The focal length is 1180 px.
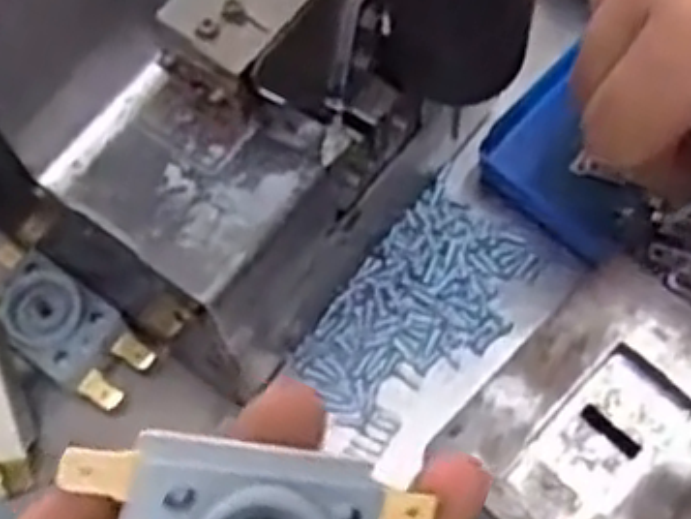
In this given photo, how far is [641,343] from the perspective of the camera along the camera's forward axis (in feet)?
1.039

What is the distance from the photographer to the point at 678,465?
0.302 metres

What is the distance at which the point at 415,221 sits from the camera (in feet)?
1.175

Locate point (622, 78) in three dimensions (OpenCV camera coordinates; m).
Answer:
(0.063, -0.041, 0.270)

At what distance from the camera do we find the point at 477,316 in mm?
348

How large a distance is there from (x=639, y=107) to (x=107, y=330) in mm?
161

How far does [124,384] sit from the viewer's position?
35.0cm

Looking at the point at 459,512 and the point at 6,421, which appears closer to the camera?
the point at 459,512

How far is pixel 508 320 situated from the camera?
34.8 centimetres

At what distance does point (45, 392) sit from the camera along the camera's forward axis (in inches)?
13.61

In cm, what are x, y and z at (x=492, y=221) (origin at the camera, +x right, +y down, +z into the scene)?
(4.5, -1.1, 36.1)

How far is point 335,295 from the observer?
35.2cm

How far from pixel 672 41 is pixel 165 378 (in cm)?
17.6

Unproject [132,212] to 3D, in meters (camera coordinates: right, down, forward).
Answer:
(-0.050, -0.011, 0.283)

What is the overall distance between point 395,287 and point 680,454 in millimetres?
95

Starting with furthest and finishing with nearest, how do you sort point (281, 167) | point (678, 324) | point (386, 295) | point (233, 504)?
point (386, 295) → point (678, 324) → point (281, 167) → point (233, 504)

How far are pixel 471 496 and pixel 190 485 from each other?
4.7cm

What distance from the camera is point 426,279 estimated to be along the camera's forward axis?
1.150 ft

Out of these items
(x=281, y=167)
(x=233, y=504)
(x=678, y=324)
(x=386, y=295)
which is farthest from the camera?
(x=386, y=295)

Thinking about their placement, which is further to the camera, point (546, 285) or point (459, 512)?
point (546, 285)

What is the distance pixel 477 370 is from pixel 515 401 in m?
0.034

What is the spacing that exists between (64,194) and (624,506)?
0.523ft

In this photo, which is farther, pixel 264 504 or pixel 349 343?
pixel 349 343
